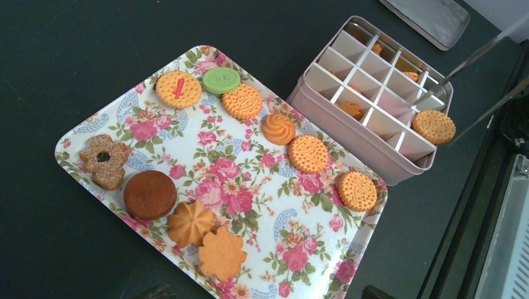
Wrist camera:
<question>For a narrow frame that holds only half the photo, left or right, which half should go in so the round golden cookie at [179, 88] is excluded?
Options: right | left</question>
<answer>right</answer>
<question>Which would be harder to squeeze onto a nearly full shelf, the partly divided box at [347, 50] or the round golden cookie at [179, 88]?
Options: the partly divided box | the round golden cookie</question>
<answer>the partly divided box</answer>
